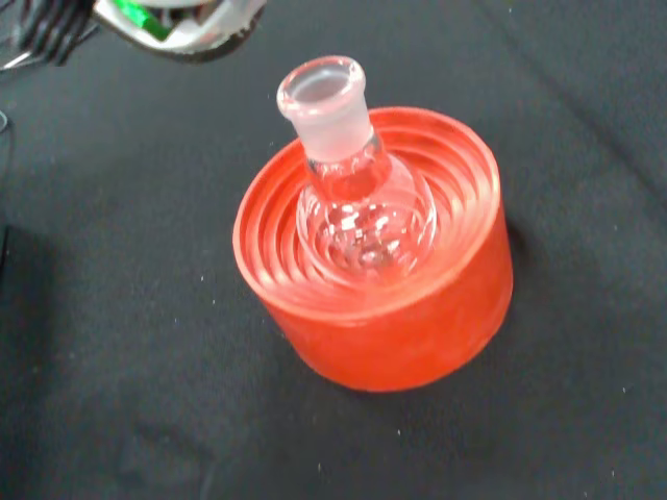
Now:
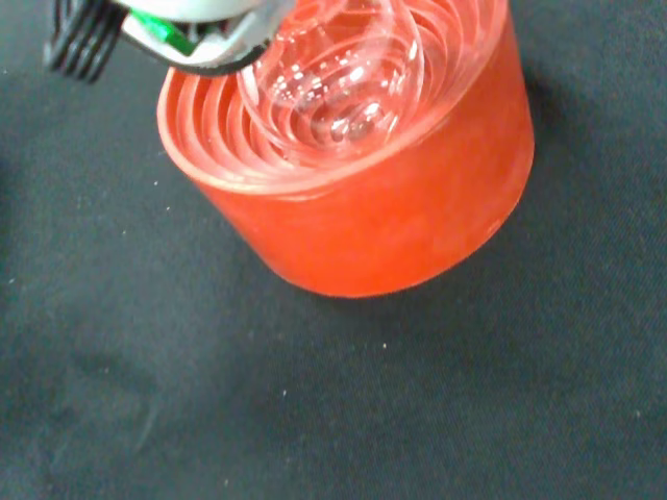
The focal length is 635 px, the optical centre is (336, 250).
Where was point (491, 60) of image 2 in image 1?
[490, 237]
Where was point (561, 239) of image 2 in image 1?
[533, 357]
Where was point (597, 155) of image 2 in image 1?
[560, 293]
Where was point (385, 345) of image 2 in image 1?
[399, 432]
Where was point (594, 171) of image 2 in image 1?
[557, 306]
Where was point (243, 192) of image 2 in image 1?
[307, 317]
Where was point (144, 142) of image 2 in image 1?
[190, 241]
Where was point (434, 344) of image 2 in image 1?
[437, 434]
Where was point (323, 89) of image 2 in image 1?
[363, 237]
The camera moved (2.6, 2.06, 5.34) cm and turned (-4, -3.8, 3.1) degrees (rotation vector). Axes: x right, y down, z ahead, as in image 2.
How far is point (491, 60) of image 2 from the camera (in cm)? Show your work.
Match in image 1: (490, 237)
Lens distortion: small
Corrected for the turn = (490, 237) rotated by (4, 3.8, -3.1) degrees = (534, 182)
Parallax in y = 182 - 60 = 122 px
Pixels from centre = 182 - 250 = -68 px
Depth = (focal length · move down - pixels from centre · move ahead) / parallax = (635 · 2.06 - (-68) · 5.34) / 122 = (1308.1 - (-363.12)) / 122 = 1671.22 / 122 = 13.7 cm
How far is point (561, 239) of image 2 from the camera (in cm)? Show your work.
Match in image 1: (533, 357)
Lens distortion: small
Corrected for the turn = (533, 357) rotated by (4, 3.8, -3.1) degrees = (583, 302)
Parallax in y = 302 - 239 = 63 px
Pixels from centre = 302 - 250 = 52 px
Depth = (focal length · move down - pixels from centre · move ahead) / parallax = (635 · 2.06 - 52 · 5.34) / 63 = (1308.1 - 277.68) / 63 = 1030.42 / 63 = 16.4 cm
